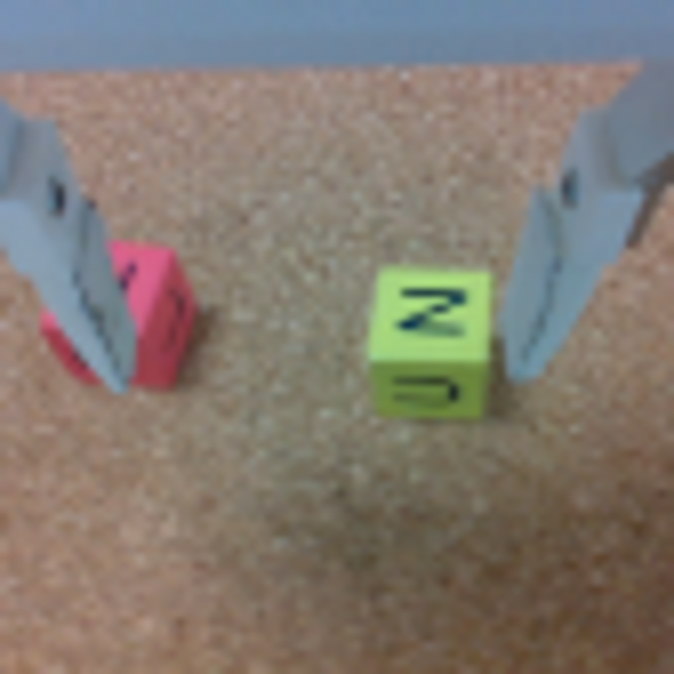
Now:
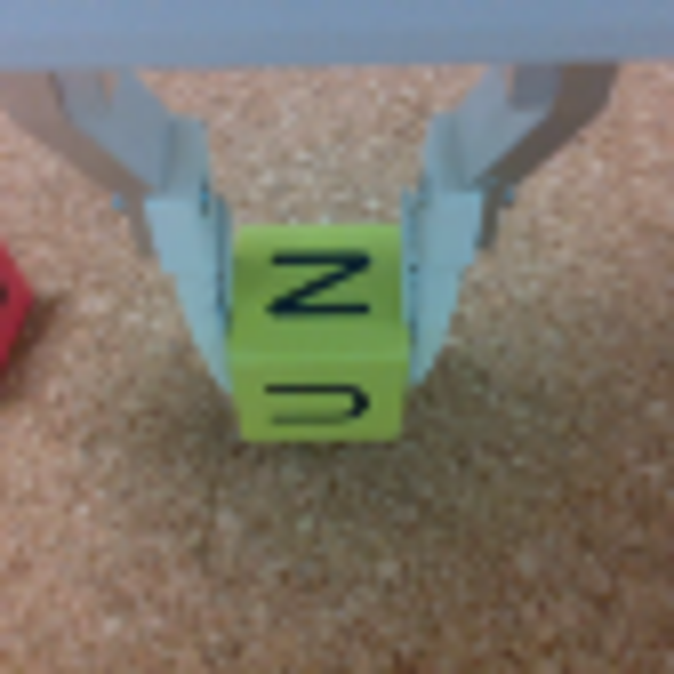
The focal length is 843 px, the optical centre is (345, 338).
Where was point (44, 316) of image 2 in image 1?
[205, 323]
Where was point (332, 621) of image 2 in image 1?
[440, 541]
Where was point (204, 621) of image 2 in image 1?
[345, 540]
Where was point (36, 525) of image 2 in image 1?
[216, 473]
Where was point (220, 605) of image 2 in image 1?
[356, 529]
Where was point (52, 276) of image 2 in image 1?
[209, 293]
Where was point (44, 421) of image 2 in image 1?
[214, 399]
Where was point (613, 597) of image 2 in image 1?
[646, 526]
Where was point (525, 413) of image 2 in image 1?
[578, 395]
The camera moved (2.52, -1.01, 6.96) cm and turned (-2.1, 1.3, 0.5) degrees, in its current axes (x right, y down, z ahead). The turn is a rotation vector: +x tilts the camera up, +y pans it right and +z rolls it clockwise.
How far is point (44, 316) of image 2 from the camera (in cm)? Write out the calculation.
Match in image 1: (205, 323)
Lens distortion: small
Corrected for the turn = (205, 323) rotated by (2.1, -1.3, -0.5) degrees = (185, 293)
Parallax in x = 185 - 44 = 141 px
Pixels from centre = 185 - 345 = -160 px
Depth = (focal length × move right - pixels from centre × move ahead) / parallax = (843 × 2.52 - (-160) × 6.96) / 141 = (2124.36 - (-1113.6)) / 141 = 3237.96 / 141 = 23.0 cm
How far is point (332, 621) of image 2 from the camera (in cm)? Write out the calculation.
Match in image 1: (440, 541)
Lens distortion: small
Corrected for the turn = (440, 541) rotated by (2.1, -1.3, -0.5) degrees = (422, 507)
Parallax in y = 507 - 621 = -114 px
Pixels from centre = 507 - 338 = 169 px
Depth = (focal length × move down - pixels from centre × move ahead) / parallax = (843 × (-1.01) - 169 × 6.96) / (-114) = (-851.43 - 1176.24) / (-114) = -2027.67 / (-114) = 17.8 cm
